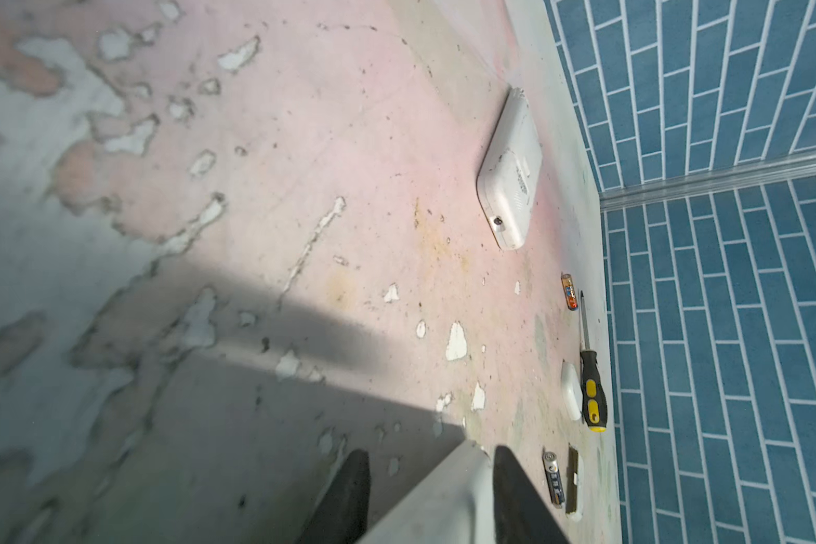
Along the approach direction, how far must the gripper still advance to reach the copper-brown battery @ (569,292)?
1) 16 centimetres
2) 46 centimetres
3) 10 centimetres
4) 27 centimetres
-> 4
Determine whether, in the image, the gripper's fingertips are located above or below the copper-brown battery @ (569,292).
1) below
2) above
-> 1
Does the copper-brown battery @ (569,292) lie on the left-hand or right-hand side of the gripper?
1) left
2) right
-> 2
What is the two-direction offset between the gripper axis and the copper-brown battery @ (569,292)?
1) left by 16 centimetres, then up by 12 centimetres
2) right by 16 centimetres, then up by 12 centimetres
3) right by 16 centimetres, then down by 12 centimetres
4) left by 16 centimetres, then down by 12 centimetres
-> 3
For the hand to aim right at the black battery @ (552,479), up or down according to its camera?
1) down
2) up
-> 1
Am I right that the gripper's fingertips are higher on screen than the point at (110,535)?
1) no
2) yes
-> 2
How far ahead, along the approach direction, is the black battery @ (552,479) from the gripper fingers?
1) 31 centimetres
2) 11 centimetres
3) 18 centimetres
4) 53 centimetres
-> 2
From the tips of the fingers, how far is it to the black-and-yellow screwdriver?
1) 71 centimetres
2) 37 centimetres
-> 2
